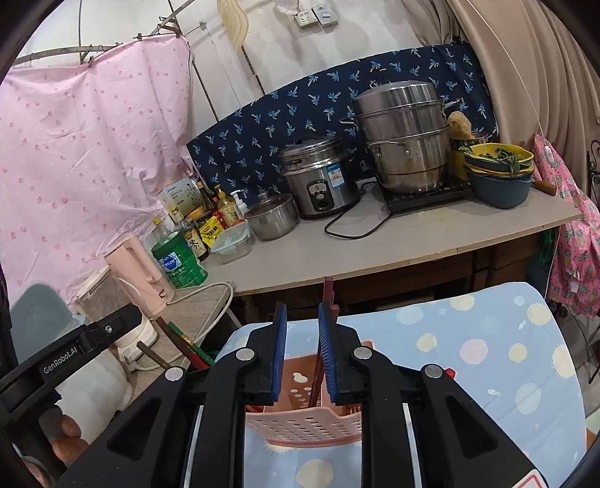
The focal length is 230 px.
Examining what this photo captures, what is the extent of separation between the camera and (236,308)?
2.351 feet

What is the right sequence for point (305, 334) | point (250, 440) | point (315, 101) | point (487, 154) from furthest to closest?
point (315, 101) > point (487, 154) > point (305, 334) > point (250, 440)

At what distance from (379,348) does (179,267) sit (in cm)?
61.4

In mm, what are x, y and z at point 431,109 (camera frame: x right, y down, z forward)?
(345, -382, 462)

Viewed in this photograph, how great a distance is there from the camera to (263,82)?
877 millimetres

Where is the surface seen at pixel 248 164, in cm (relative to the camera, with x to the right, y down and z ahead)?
(-25.5, -42.2, 104.1)

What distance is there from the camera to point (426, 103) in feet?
1.48

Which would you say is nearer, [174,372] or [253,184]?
[174,372]

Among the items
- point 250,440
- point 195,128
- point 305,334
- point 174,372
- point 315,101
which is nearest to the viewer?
point 174,372

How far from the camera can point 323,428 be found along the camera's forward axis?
0.20m

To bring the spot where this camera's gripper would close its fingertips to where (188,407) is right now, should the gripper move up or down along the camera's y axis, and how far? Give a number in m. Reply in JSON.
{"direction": "down", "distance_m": 0.017}

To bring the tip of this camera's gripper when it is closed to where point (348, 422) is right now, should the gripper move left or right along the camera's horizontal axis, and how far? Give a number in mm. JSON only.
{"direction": "right", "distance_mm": 49}

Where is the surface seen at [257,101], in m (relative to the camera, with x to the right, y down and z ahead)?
(-0.189, -0.649, 0.841)

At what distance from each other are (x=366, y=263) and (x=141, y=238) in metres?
0.81

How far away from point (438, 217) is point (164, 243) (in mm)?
807

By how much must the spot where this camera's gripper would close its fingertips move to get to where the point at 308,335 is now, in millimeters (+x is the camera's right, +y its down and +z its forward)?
(12, 126, 306)

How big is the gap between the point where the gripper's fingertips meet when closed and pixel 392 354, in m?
0.28

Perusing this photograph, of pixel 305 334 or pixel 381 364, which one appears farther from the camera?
pixel 305 334

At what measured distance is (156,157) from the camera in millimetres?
827

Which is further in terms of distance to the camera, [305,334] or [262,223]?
[262,223]

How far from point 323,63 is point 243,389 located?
3.791ft

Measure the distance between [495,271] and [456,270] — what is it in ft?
0.53

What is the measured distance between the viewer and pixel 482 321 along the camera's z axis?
288mm

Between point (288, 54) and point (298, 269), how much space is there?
0.98 metres

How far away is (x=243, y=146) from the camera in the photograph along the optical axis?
0.98 metres

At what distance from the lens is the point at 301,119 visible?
86.2cm

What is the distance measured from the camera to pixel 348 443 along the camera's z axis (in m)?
0.23
